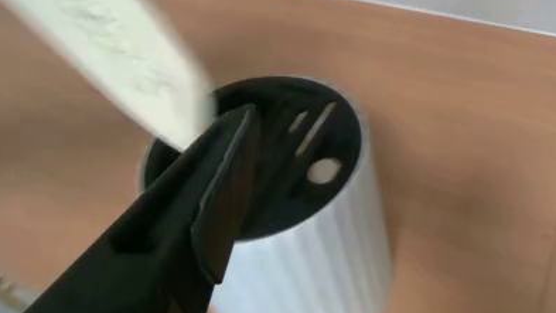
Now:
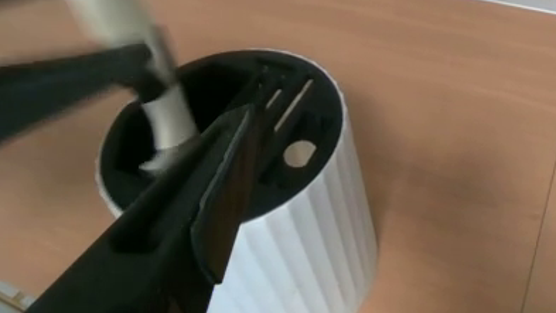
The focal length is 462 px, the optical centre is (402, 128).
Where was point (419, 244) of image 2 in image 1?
[434, 262]
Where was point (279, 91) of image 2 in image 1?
[302, 114]
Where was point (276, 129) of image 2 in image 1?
[300, 149]
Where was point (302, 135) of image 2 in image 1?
[324, 154]
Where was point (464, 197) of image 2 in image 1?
[478, 217]
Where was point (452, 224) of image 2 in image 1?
[465, 243]
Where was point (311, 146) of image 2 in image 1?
[333, 164]
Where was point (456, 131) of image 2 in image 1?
[469, 152]
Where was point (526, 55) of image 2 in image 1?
[538, 79]
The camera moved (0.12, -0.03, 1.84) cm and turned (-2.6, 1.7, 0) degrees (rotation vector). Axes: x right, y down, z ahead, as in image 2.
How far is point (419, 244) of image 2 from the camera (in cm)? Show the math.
Match in image 1: (434, 262)
Lens distortion: small
Corrected for the turn = (434, 262) rotated by (2.6, -1.7, 0) degrees = (420, 239)
Disparity in y = 239 − 244 = -5 px, too small to triangulate
Depth by eye ≈ 43.9 cm
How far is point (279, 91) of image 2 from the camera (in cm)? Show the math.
Match in image 1: (302, 114)
Lens distortion: small
Corrected for the turn = (302, 114) rotated by (2.6, -1.7, 0) degrees = (287, 93)
Disparity in x = 287 − 279 = 8 px, too small to triangulate
Depth by eye ≈ 29.9 cm
